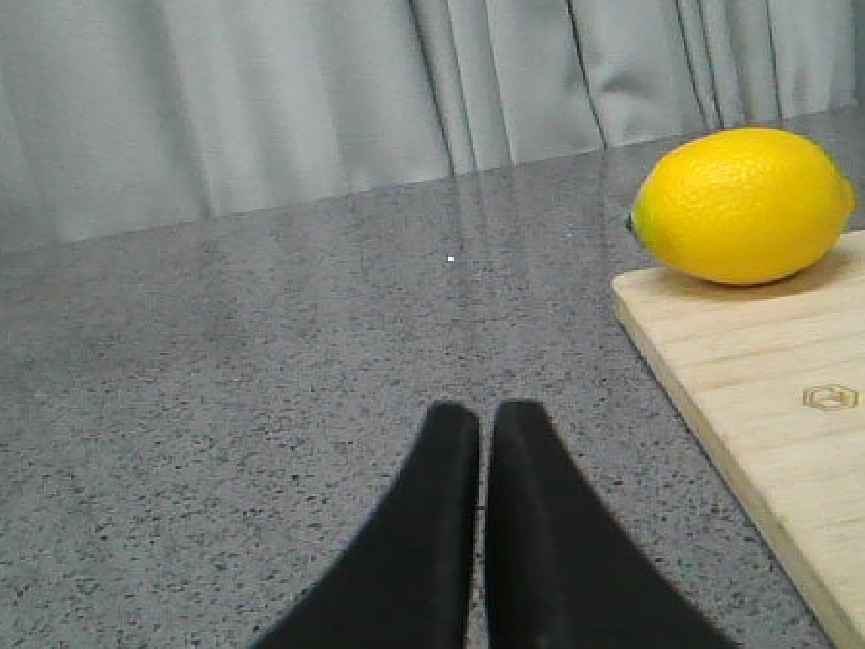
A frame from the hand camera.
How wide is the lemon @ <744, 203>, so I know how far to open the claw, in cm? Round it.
approximately 9 centimeters
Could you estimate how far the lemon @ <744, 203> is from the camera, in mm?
approximately 373 millimeters
